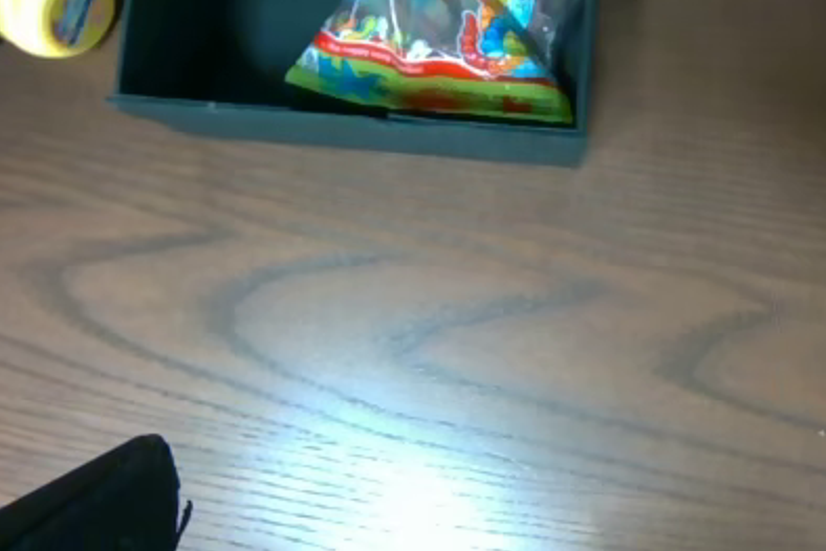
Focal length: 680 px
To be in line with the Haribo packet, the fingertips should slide 3 cm to the left.
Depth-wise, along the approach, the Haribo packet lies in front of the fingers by 25 cm.
